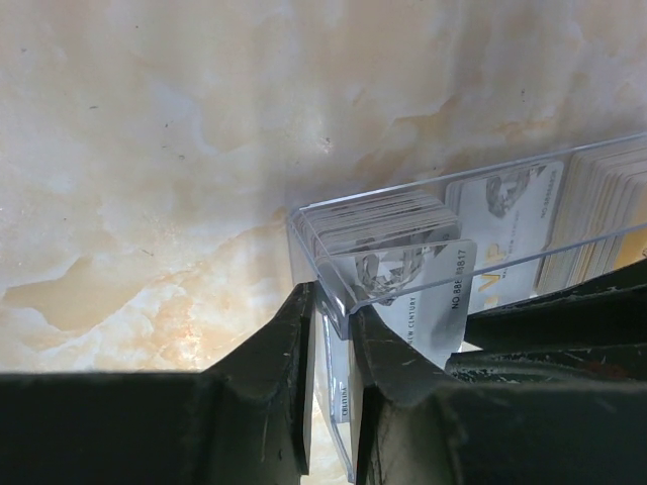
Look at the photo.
**Using depth, how far is the spot at [126, 96] from the spot at [99, 143]?**
1.7 centimeters or so.

**Say the depth of the spot at [433, 308].**
16.0 centimeters or so.

**Distance of the spot at [551, 34] from the lens?**
Maybe 16.8 centimeters.

